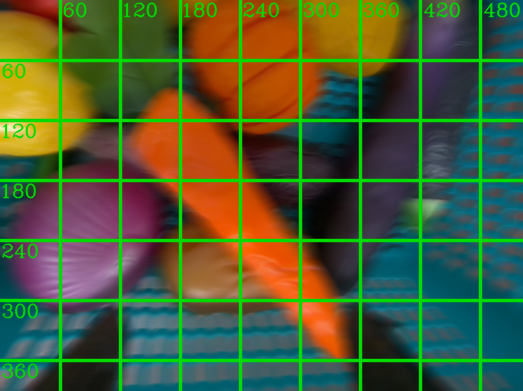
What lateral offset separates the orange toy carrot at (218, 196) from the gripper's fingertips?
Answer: 0.005 meters to the left
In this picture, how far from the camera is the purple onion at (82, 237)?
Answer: Approx. 0.128 meters
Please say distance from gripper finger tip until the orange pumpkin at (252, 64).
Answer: Approx. 0.101 meters
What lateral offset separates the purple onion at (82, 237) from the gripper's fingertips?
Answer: 0.068 meters to the left
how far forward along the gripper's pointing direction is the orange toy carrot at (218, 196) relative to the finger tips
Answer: Approx. 0.033 meters
